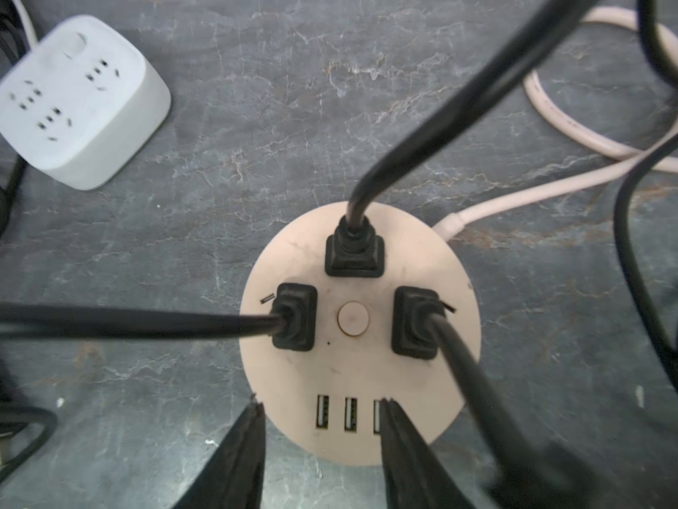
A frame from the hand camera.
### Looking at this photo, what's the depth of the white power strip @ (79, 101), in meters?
0.172

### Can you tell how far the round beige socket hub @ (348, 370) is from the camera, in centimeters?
12.4

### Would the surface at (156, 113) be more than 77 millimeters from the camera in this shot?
yes

